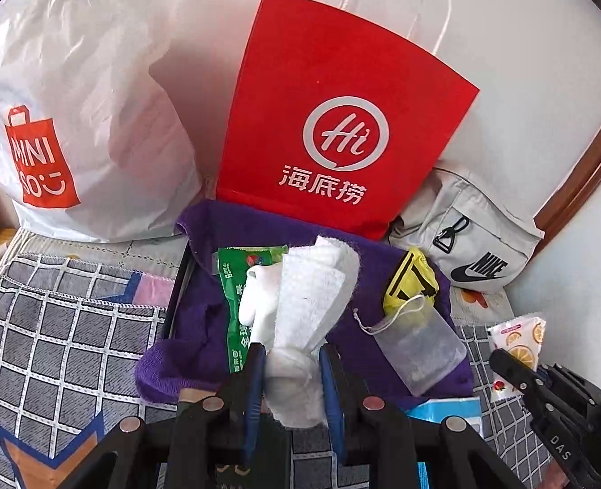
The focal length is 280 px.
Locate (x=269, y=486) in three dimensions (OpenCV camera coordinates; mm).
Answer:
(-18, 147, 120)

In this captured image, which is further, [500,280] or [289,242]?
[500,280]

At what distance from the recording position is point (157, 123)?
0.645 ft

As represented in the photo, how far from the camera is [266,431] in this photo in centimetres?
14.6

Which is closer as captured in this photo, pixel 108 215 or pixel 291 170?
pixel 108 215

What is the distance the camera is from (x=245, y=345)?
22.7 cm

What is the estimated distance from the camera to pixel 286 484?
4.94 inches

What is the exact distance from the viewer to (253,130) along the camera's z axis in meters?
0.252

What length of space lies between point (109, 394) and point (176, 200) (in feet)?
0.668

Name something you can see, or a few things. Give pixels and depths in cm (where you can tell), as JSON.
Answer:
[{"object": "white towel-like cloth", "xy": [313, 293], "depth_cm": 12.5}, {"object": "clear mesh pouch", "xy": [421, 347]}, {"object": "white Miniso bag", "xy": [86, 119], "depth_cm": 13.2}, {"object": "yellow pouch", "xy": [409, 279], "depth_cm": 33.3}, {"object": "green packet", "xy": [235, 302], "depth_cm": 23.7}, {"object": "purple towel", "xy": [197, 329], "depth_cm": 22.1}]

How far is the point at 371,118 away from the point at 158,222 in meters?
0.237

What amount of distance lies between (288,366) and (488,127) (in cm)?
49.0

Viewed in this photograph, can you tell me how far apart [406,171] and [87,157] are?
30.7cm

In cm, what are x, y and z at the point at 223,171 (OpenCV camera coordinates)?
(-8.4, -8.2, 28.7)

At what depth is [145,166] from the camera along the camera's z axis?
20.4 centimetres

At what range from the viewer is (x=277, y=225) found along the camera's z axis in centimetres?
31.9

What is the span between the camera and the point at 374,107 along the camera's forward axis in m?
0.233

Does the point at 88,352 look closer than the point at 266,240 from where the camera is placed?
Yes
